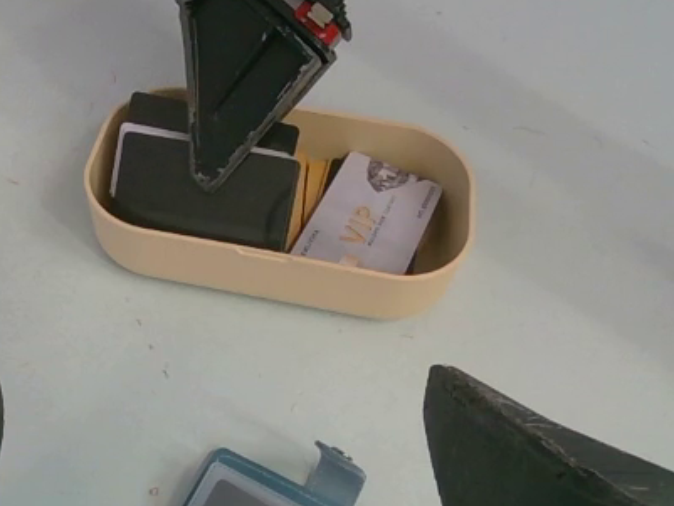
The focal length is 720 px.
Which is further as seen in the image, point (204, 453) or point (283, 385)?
point (283, 385)

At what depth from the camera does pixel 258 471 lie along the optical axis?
11.62 inches

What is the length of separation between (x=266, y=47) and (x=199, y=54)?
29mm

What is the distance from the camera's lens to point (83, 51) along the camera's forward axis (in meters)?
0.455

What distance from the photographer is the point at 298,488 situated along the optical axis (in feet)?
0.972

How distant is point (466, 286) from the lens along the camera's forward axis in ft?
1.278

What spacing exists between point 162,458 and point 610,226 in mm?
279

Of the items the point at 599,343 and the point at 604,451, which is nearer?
the point at 604,451

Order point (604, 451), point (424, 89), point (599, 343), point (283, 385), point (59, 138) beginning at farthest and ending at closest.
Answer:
point (424, 89), point (59, 138), point (599, 343), point (283, 385), point (604, 451)

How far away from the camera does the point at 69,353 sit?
0.326 meters

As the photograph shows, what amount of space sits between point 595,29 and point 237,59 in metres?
0.328

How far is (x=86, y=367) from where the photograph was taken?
1.061ft

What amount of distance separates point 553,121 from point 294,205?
212 millimetres

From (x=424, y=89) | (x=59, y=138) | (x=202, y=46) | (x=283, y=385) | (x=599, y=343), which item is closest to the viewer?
(x=202, y=46)

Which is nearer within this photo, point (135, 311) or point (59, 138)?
point (135, 311)

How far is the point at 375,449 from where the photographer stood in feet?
1.066

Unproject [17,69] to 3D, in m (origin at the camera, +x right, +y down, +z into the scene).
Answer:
(-0.201, -0.116, 0.436)

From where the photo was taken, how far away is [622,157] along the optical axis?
0.468 m

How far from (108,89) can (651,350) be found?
33.6 centimetres

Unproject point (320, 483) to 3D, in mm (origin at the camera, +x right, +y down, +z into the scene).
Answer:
(-8, 98, 304)

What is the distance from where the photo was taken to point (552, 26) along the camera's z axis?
53.9 cm

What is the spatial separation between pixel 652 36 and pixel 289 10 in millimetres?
348

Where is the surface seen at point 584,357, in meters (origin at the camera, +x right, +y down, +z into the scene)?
(0.119, 0.052, 0.375)
